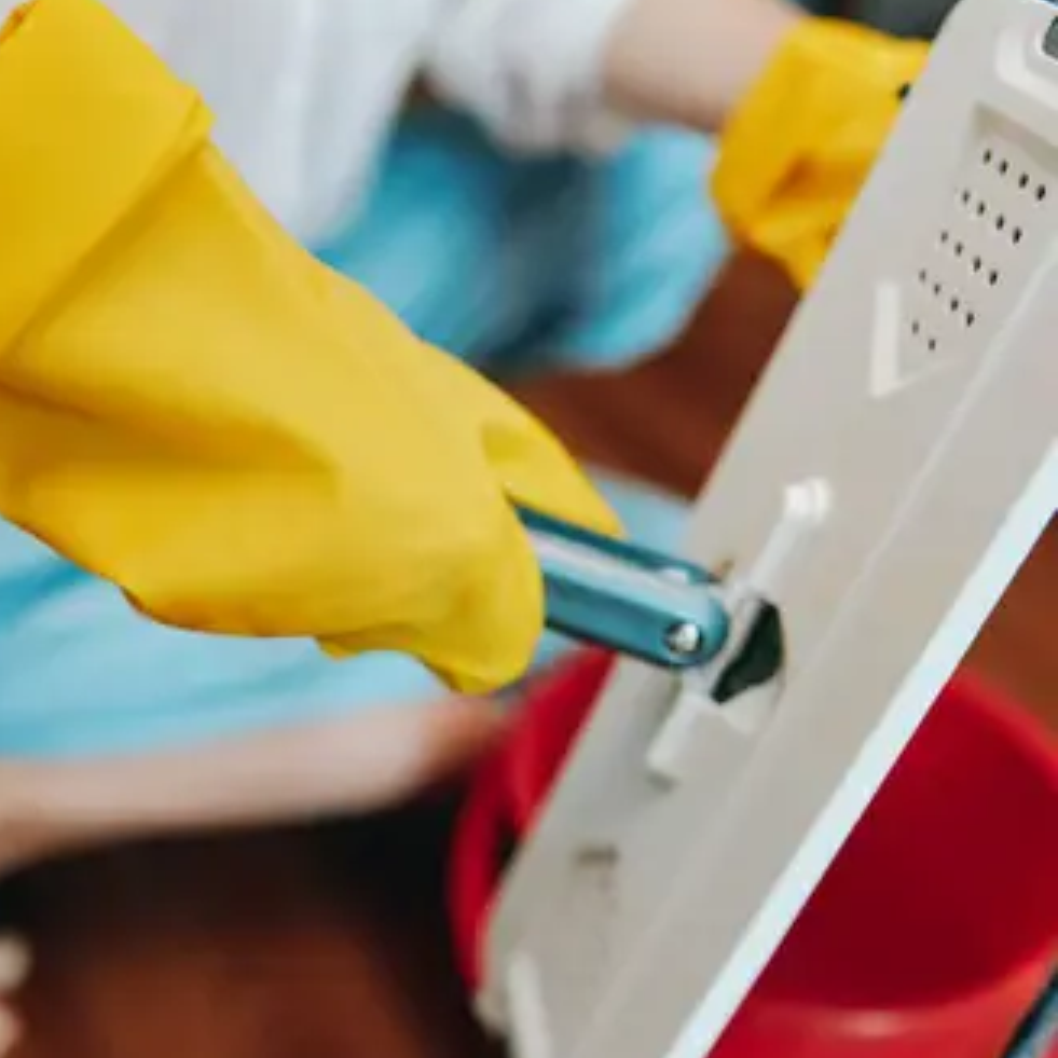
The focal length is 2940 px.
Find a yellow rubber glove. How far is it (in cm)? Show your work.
Position in the image: (810, 140)
Endpoints: (755, 250), (865, 30)
Apparent span = √((865 - 755)² + (250 - 30)²) = 246 px
Real span ≈ 9.5 cm
Distance from the camera = focal length × real span / apparent span = 2940 × 9.5 / 246 = 113.5 cm
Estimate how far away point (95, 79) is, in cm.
82.8
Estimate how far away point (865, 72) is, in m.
1.122
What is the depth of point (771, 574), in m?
0.971
